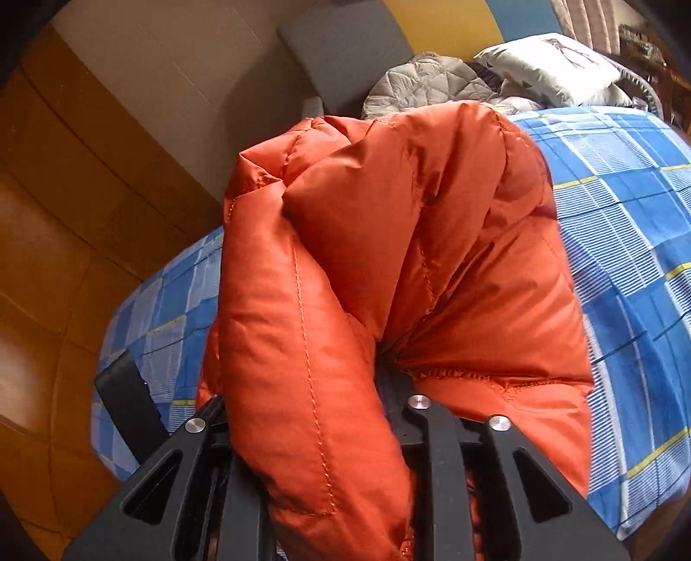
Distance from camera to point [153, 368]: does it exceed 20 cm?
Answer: Yes
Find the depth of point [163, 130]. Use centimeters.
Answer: ~103 cm
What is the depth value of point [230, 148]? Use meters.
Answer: ~1.21 m
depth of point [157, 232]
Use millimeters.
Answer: ~1050 mm
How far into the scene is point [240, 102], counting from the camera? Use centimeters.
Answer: ~99 cm
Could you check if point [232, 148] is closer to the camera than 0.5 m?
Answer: No
